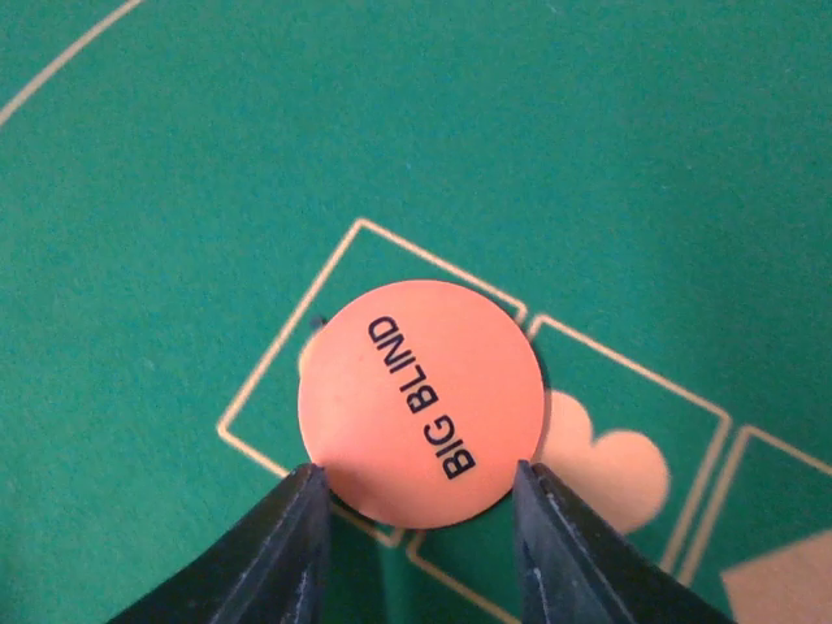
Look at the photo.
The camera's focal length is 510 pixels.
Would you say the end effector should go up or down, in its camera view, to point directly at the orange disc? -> up
